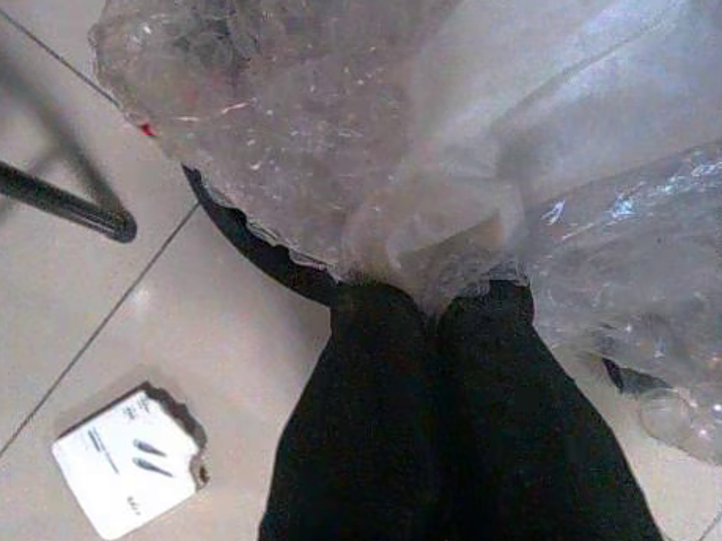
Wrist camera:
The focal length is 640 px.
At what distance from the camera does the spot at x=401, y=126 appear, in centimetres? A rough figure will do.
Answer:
9 cm.
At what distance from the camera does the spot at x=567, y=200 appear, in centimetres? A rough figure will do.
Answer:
9 cm.
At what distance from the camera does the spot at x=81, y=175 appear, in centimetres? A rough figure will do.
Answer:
55 cm.
